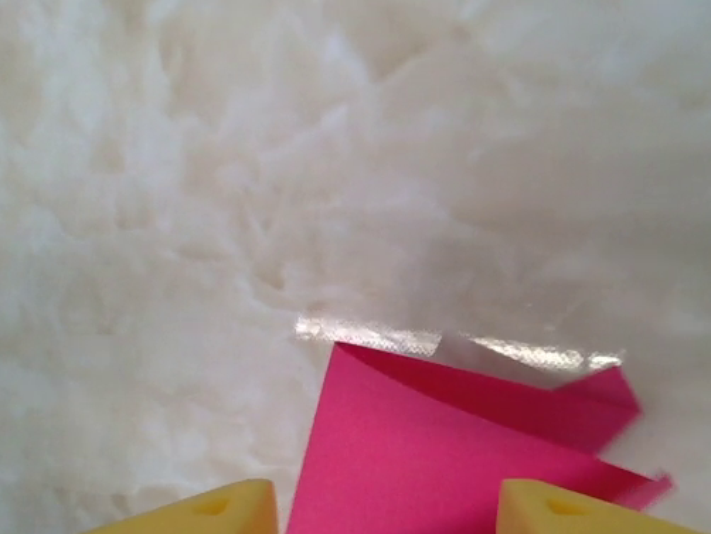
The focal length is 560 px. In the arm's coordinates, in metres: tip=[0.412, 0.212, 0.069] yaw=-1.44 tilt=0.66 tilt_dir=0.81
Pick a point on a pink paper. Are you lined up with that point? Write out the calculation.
Pink paper: pixel (418, 441)
Where the gripper would land if it went straight down: (477, 445)
Gap right in the image ≈ -0.016 m
Gap up in the image ≈ -0.001 m
Image right, in the arm's axes = (cos(yaw), sin(yaw)) = (cos(-1.44), sin(-1.44)) = (0.130, -0.991)
Image up, in the arm's axes = (-sin(yaw), cos(yaw)) = (0.991, 0.130)
Move = gap right · image right + gap up · image up = -0.016 · (0.130, -0.991) + (-0.001) · (0.991, 0.130) = (-0.003, 0.016) m
Target = tip + move = (0.412, 0.212) + (-0.003, 0.016) = (0.409, 0.228) m
Length of the move = √((-0.003)² + 0.016²) = 0.016 m
Lined up (within 0.02 m)? 0.016 < 0.02, so yes
